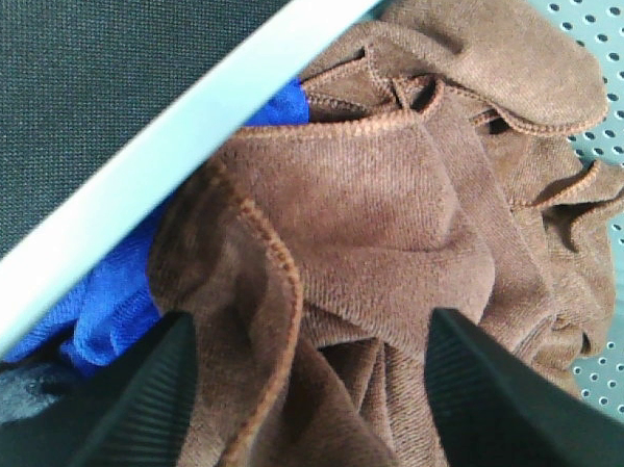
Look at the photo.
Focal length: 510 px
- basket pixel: column 616, row 39
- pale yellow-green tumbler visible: no
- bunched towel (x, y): column 395, row 225
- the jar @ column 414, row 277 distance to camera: not found
